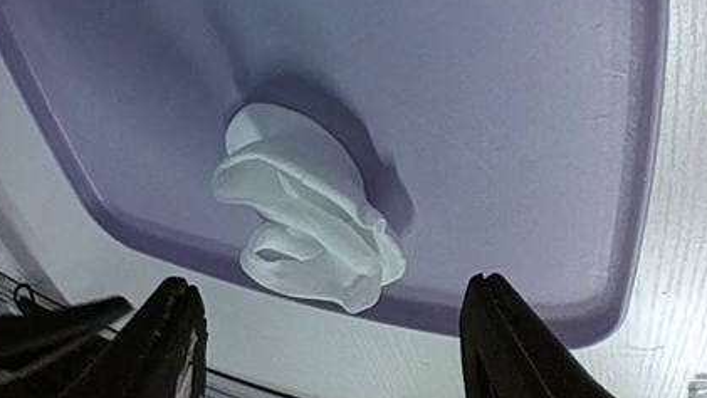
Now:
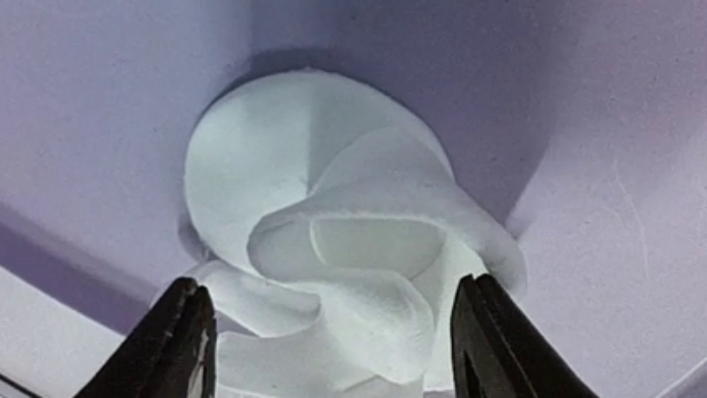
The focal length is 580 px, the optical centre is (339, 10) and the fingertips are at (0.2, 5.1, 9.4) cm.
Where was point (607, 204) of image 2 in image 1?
[424, 134]
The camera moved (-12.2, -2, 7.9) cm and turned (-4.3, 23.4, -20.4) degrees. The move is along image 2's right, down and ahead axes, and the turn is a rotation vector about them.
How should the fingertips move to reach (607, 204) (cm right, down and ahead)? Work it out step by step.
Match in image 1: (424, 134)
Lens distortion: noticeable, but triangulation still works here
Without the rotation = (424, 134) rotated by (4.3, -23.4, 20.4) degrees = (145, 73)
Disparity in x = 145 - 607 = -462 px
Pixels from centre = 145 - 339 = -194 px
Depth = (focal length * move right - pixels from centre * move ahead) / disparity = (580 * (-12.2) - (-194) * 7.9) / (-462) = (-7076 - (-1532.6)) / (-462) = -5543.4 / (-462) = 12.0 cm
Right of the camera: about 6.2 cm
Down from the camera: about 4.5 cm
From the fingertips = (right, down, depth) - fingertips = (6.2, 4.5, 12.0) - (0.2, 5.1, 9.4) = (6.0, -0.6, 2.6) cm
Between the fingers? no
